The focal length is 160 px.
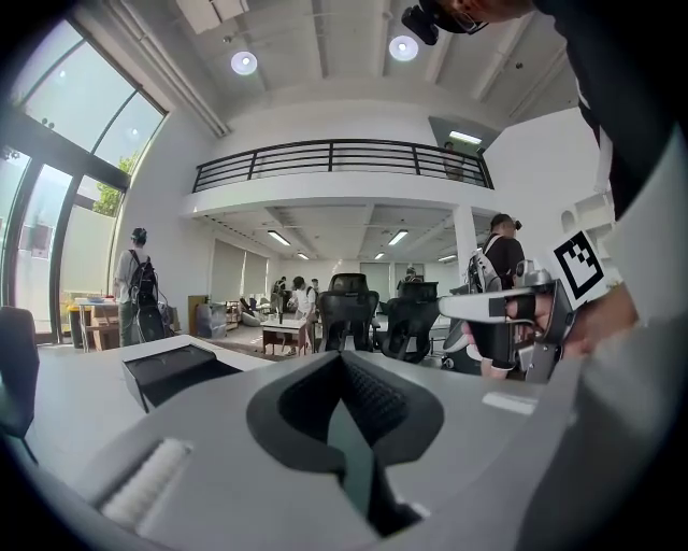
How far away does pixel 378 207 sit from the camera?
10.010 ft

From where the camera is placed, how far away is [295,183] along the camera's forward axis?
7.706ft

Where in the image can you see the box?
(172,371)

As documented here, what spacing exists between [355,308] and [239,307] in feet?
16.152

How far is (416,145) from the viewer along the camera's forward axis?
245.5 cm

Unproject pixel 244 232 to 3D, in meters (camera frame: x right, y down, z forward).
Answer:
(-2.906, -1.194, 4.472)

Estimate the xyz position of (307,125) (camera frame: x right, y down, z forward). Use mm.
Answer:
(-672, -3109, 2705)

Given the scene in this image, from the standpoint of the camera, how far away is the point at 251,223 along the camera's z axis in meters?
3.741

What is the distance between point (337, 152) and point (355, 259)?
4.109 metres

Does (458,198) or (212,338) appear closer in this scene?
(458,198)

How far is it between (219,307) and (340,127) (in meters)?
4.817

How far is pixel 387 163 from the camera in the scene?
2.511m

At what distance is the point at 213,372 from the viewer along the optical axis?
0.368m

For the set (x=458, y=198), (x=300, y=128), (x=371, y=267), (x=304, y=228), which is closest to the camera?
(x=458, y=198)

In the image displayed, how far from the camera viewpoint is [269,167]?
103.49 inches

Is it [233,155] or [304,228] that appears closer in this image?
[233,155]

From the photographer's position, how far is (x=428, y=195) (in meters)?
2.240

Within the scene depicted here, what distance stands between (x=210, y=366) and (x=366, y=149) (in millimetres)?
3429
